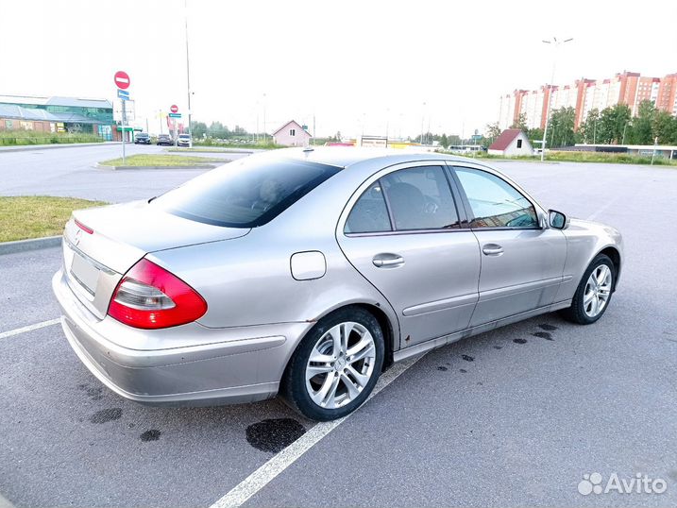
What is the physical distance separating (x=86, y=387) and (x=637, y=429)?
336 cm

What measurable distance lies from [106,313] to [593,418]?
285 cm

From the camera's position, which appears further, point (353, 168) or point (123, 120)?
point (123, 120)

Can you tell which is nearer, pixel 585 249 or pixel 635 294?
pixel 585 249

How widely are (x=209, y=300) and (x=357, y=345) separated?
1.00 m

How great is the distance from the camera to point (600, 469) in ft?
8.71

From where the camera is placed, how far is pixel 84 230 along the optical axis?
3.00 metres

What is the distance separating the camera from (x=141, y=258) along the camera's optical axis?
2480 mm

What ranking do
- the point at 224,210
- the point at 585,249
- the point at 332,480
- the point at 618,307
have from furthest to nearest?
the point at 618,307 > the point at 585,249 > the point at 224,210 > the point at 332,480

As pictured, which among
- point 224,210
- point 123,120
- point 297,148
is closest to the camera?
point 224,210

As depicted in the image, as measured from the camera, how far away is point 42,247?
6.66 meters

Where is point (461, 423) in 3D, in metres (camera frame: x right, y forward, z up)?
(0.72, 3.05, -0.99)

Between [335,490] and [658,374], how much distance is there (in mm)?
2732

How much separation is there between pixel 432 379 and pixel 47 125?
8579 centimetres

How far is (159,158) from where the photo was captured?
26.1 m

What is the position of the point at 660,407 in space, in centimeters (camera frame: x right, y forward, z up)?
(205, 331, -98)

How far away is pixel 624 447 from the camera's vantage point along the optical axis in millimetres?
2865

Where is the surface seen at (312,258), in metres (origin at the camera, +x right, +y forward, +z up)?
(-0.14, 2.78, -0.02)

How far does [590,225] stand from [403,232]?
97.3 inches

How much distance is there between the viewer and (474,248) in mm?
3587

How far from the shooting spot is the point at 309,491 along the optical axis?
2.42 meters

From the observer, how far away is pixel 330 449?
108 inches

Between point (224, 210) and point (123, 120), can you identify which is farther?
point (123, 120)
